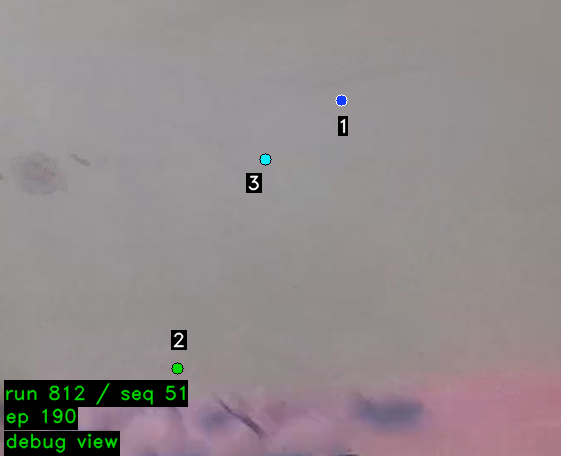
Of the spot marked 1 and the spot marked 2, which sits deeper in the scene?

the spot marked 2

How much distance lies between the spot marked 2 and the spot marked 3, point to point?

18.9 cm

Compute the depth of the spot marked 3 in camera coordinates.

38.6 cm

